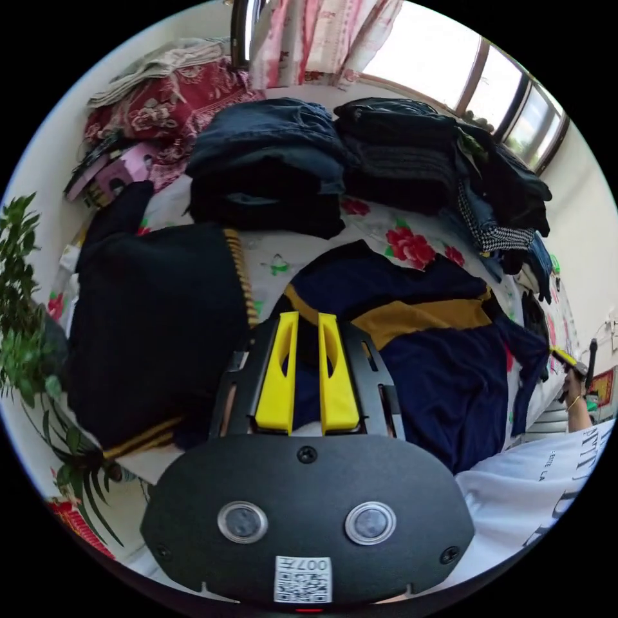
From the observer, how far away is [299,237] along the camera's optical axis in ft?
1.197

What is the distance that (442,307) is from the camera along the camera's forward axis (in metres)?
0.328

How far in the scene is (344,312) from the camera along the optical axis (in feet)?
0.978

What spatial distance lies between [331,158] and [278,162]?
0.320 feet

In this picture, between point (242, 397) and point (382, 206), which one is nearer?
point (242, 397)

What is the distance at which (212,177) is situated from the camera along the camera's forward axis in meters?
0.264

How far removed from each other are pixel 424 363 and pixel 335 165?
1.320 ft

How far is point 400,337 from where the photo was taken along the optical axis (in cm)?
29.6

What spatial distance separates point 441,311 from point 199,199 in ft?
1.861

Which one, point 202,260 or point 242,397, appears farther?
point 202,260

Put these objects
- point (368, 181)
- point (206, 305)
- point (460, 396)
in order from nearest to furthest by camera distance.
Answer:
point (206, 305), point (460, 396), point (368, 181)

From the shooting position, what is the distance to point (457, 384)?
0.890ft

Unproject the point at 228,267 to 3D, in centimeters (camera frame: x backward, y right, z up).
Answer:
(-19.8, -9.9, 5.6)

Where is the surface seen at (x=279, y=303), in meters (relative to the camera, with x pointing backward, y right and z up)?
(-0.301, -0.055, 0.019)

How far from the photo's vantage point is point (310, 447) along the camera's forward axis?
0.048 metres

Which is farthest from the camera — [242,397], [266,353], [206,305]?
[206,305]

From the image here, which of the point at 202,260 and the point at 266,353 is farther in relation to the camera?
the point at 202,260

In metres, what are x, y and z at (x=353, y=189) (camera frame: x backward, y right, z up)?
(-0.401, 0.111, 0.329)

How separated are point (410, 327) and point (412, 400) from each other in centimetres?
12.9

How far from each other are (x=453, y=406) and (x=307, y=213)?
19.54 inches

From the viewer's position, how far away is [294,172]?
11.07 inches

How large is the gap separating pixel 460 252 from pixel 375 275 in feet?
1.137

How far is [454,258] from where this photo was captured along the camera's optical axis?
15.66 inches
